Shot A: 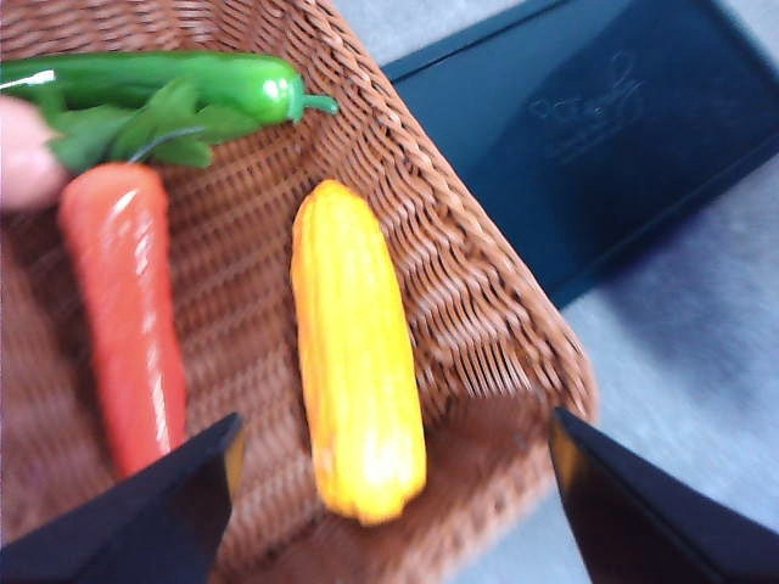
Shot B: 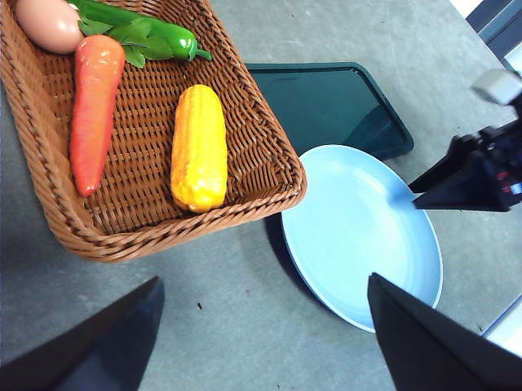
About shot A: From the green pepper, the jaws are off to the right as seen in the photo.
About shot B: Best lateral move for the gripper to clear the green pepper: right.
